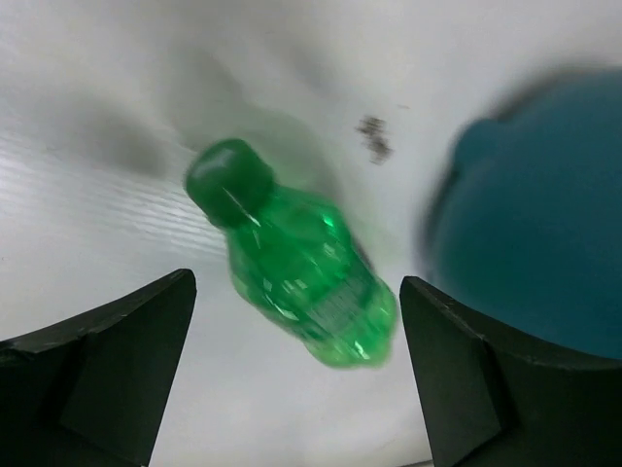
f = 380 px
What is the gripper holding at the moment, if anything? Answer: Nothing, its jaws are open
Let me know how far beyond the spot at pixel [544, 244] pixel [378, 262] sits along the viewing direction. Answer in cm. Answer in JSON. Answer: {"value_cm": 9.6}
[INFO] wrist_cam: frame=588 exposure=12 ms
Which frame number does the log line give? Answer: Frame 588
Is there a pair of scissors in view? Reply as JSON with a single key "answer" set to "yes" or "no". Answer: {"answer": "no"}
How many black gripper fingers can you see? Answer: There are two black gripper fingers.
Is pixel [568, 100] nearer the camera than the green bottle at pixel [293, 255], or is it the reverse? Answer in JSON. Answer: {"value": "green bottle at pixel [293, 255]"}
